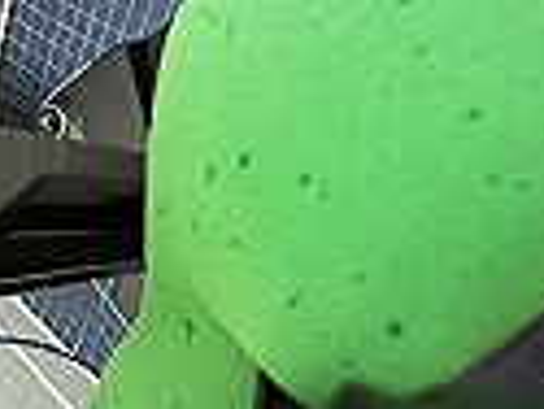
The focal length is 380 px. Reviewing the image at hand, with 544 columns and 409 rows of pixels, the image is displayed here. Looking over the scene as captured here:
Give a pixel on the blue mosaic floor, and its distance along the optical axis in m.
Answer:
(63, 45), 0.940 m

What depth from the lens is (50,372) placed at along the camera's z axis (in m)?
1.032

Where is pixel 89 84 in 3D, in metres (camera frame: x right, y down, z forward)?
(-0.284, -0.186, 0.565)

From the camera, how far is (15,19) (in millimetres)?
991

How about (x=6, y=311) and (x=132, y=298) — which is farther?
(x=6, y=311)

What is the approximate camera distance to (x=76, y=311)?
1.012 m

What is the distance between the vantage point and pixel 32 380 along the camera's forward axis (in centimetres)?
101.4

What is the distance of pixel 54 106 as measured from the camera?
58.1cm

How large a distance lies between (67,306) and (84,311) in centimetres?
6.9

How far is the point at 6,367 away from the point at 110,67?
953 mm

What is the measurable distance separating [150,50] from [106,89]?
3.60 inches

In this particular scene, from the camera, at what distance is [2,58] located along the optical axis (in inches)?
40.70

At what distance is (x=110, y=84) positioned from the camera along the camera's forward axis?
545 millimetres

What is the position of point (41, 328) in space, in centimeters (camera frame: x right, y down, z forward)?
(-68.8, 37.1, 106.3)

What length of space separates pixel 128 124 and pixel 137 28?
444 millimetres

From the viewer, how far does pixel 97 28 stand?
891mm
